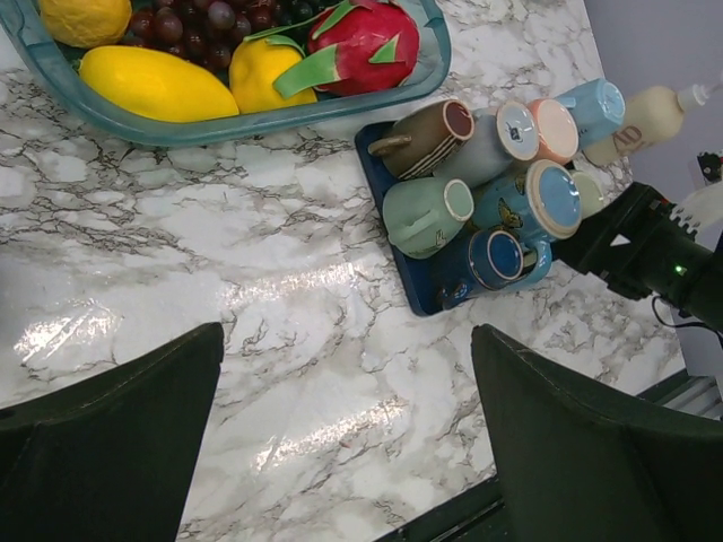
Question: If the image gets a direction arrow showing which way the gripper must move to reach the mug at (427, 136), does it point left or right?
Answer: Right.

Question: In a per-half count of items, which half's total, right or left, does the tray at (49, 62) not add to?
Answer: Right.

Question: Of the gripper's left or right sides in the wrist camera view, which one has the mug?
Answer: Right.

